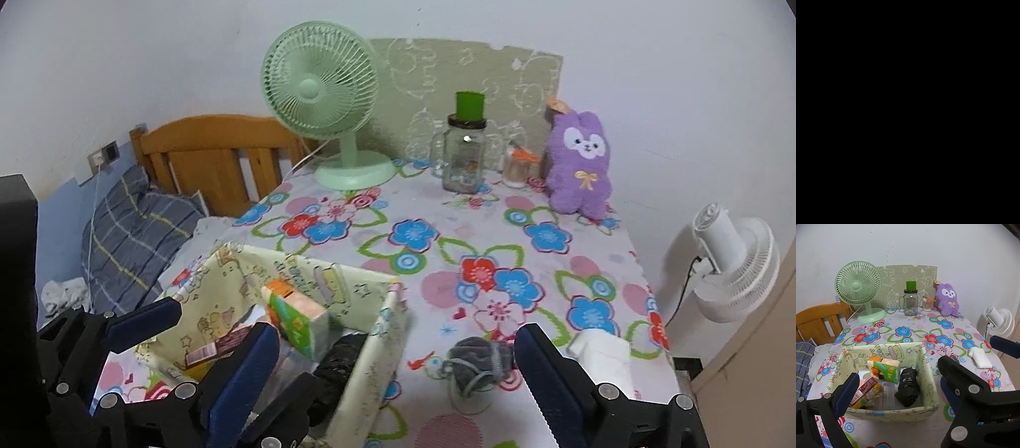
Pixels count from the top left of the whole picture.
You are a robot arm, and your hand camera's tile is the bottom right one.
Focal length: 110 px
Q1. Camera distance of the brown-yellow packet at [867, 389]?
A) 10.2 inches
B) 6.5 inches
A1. B

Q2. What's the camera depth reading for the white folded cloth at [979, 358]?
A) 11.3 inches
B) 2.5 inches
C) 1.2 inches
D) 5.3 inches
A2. A

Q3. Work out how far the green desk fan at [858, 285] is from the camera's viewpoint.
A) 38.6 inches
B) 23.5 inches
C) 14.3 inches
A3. C

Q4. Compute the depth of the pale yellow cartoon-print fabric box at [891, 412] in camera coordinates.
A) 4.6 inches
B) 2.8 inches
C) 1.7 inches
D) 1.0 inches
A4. A

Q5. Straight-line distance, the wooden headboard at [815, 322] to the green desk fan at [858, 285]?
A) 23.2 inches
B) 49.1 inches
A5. A

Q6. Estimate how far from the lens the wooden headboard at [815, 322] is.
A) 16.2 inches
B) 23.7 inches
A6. B

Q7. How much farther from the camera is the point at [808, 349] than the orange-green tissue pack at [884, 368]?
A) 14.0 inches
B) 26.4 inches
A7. A

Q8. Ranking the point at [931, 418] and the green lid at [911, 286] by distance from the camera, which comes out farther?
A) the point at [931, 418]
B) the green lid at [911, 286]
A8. B

